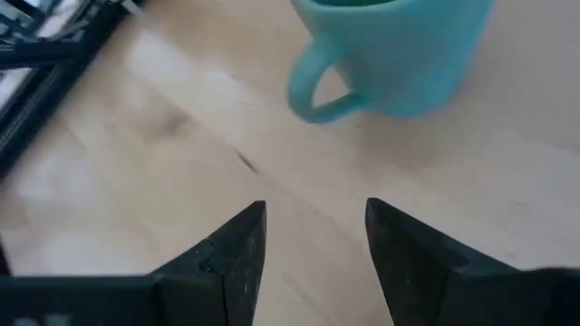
Q1. Are the gripper fingertips closer than 16 cm to the mug near x=399, y=54?
1: No
2: Yes
A1. 2: Yes

